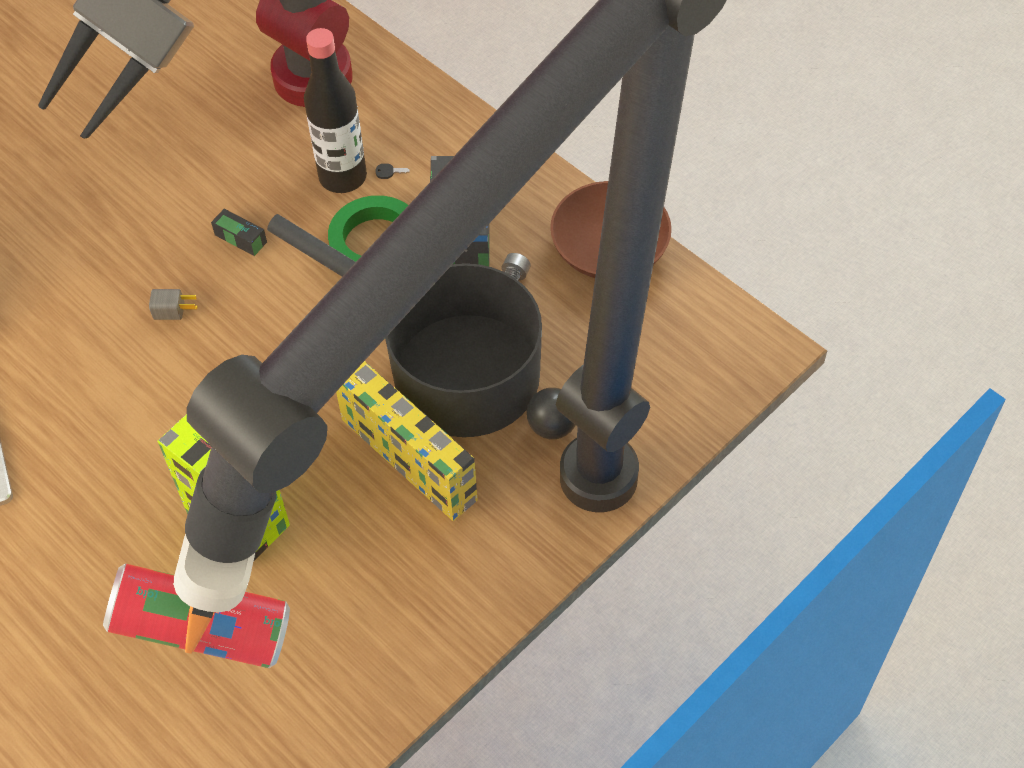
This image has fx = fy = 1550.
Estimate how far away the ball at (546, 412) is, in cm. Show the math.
Actual span: about 5.4 cm
Endpoints: (538, 392), (558, 438)
Span in the image = sqrt((558 - 538)^2 + (438 - 392)^2) = 50 px
Depth = focal length * actual span / span in the image = 1550 * 5.4 / 50 = 167.4 cm
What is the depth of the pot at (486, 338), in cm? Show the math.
Actual span: about 17.8 cm
Endpoints: (422, 411), (529, 292)
Span in the image = sqrt((529 - 422)^2 + (411 - 292)^2) = 160 px
Depth = focal length * actual span / span in the image = 1550 * 17.8 / 160 = 172.4 cm
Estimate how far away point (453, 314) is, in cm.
179.0
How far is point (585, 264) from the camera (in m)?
1.829
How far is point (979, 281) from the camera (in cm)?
277.9
